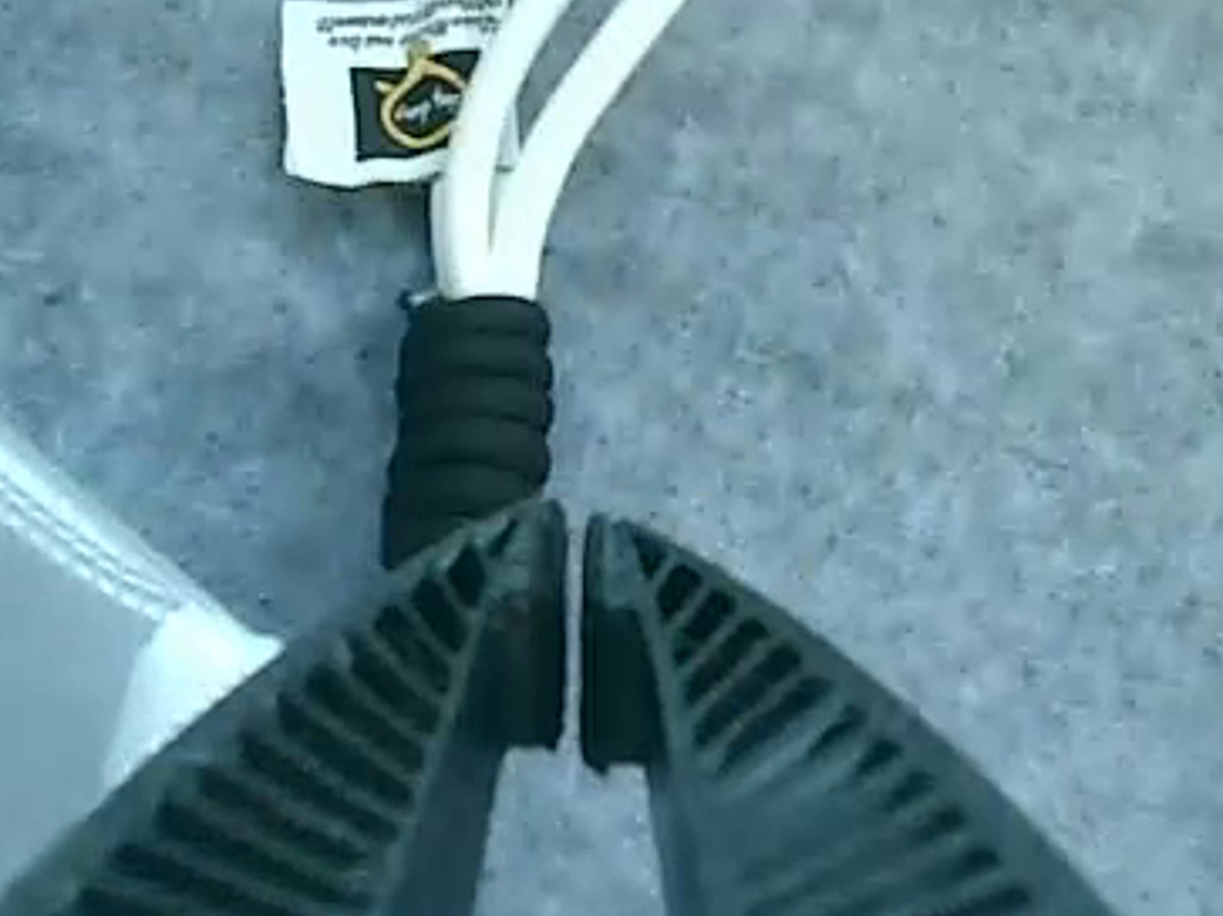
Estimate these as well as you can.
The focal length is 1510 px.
Prompt: Would the small tag at (379, 72) make it through a 5 cm-wide passage? Yes or no?
Response: yes

Prompt: Out of the black toggle at (476, 372) and the small tag at (379, 72), which one is the farther away?
Response: small tag

